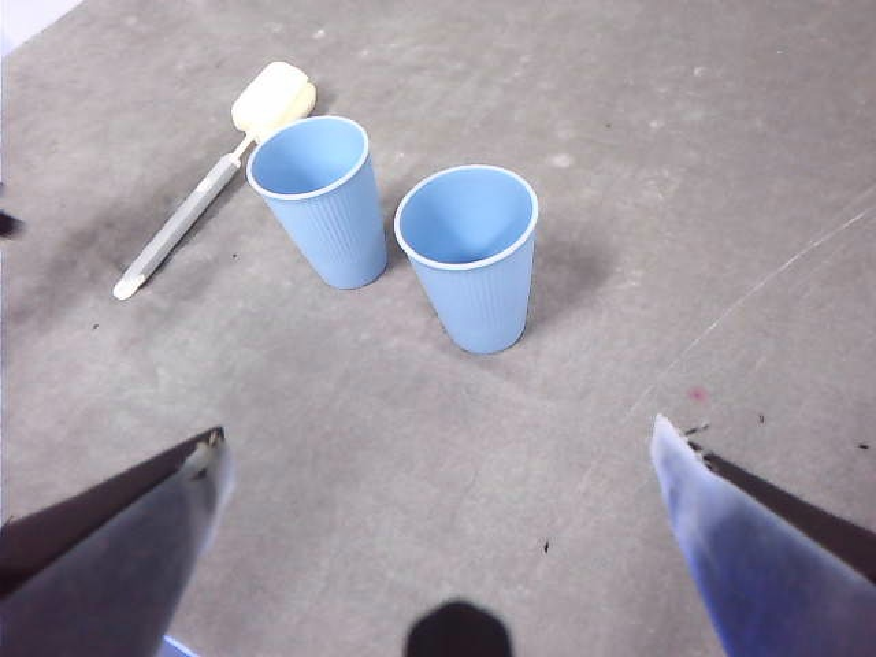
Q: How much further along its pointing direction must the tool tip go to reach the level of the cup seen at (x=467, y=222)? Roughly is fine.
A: 28 cm
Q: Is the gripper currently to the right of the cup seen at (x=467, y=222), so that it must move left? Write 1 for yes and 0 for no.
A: 0
